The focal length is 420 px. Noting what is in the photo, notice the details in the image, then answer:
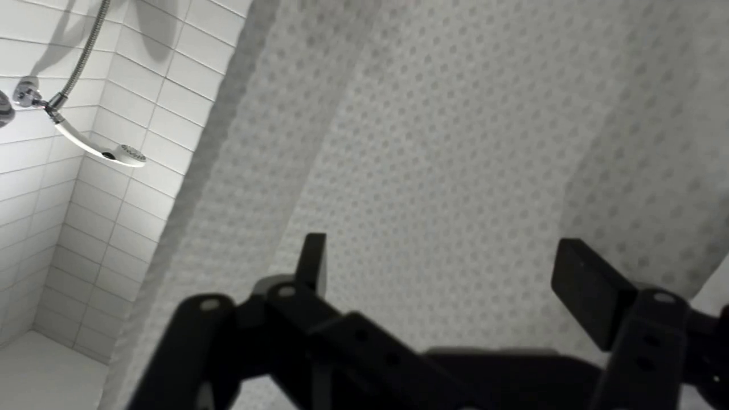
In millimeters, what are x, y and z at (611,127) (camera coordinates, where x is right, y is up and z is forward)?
(97, 31, 164)

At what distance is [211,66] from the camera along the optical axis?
1.054 metres

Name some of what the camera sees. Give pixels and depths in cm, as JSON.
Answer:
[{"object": "pale shower curtain", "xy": [445, 114], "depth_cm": 20.0}, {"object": "hand shower", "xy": [78, 139], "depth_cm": 92.4}]

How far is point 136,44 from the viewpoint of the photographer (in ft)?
3.449

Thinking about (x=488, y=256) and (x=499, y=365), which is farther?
(x=488, y=256)

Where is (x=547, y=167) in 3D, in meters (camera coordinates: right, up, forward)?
(0.078, 0.016, 0.179)

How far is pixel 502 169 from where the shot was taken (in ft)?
0.619

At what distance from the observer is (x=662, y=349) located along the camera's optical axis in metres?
0.088

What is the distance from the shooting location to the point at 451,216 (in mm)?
201

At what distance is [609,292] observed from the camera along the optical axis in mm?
125

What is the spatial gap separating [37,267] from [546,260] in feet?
4.728

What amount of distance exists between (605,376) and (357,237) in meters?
0.155

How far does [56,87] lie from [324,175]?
1011mm

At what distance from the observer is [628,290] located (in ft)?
0.403

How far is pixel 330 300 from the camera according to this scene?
9.27 inches

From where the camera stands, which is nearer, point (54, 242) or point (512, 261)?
point (512, 261)

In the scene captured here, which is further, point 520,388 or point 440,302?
point 440,302

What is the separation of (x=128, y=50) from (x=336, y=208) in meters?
1.091
